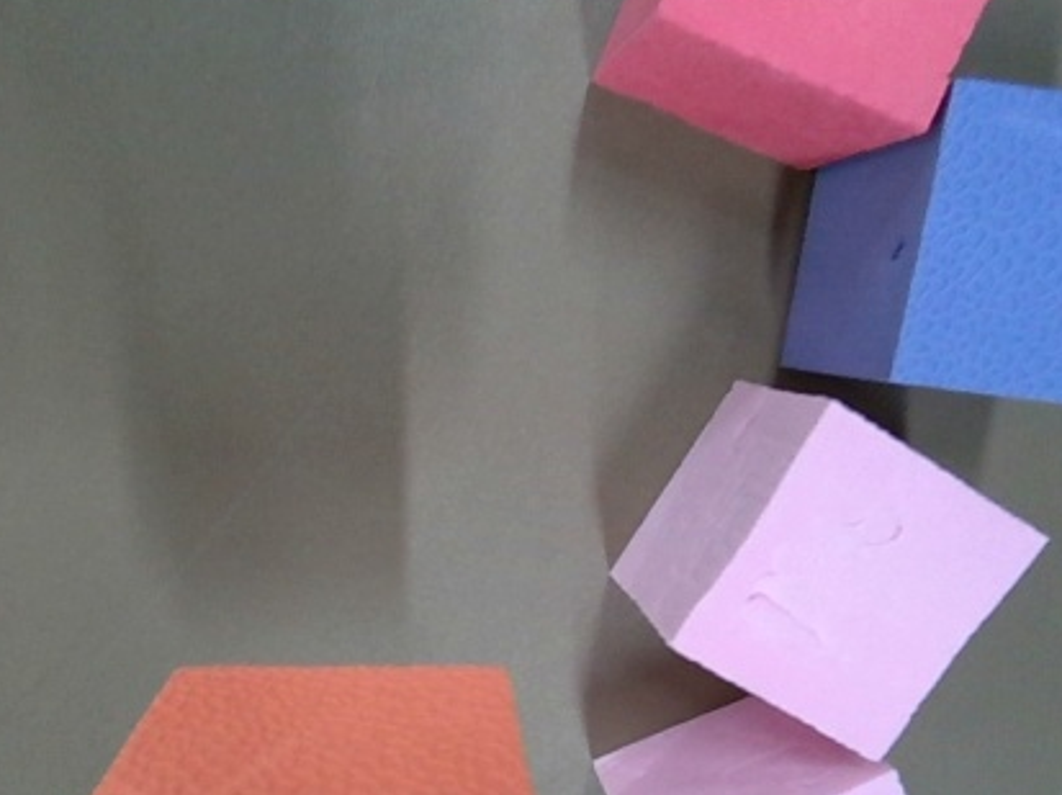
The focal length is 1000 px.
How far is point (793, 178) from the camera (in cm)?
25.4
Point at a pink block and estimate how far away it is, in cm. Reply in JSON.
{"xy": [819, 564], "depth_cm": 21.6}
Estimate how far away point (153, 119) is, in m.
0.25
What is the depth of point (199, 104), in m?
0.25
